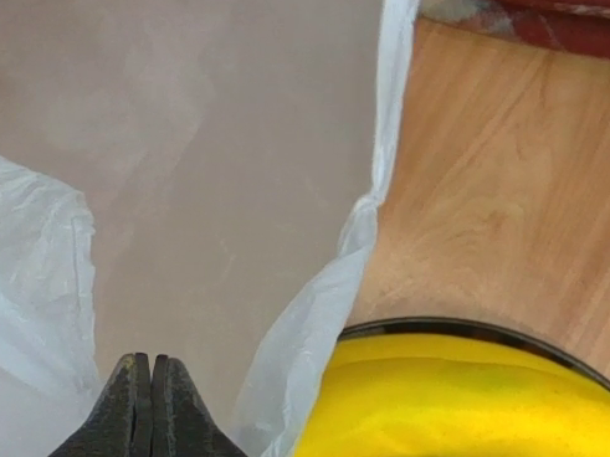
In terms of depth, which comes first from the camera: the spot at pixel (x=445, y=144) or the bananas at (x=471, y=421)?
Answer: The bananas at (x=471, y=421).
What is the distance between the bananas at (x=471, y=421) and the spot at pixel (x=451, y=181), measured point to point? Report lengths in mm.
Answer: 137 millimeters.
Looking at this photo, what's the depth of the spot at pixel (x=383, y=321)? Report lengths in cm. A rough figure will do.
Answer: 35 centimeters.
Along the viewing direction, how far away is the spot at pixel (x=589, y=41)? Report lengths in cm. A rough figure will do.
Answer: 38 centimeters.
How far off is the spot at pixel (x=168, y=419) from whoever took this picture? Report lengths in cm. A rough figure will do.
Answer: 11 centimeters.
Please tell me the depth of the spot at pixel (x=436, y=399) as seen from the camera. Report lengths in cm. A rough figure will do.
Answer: 27 centimeters.
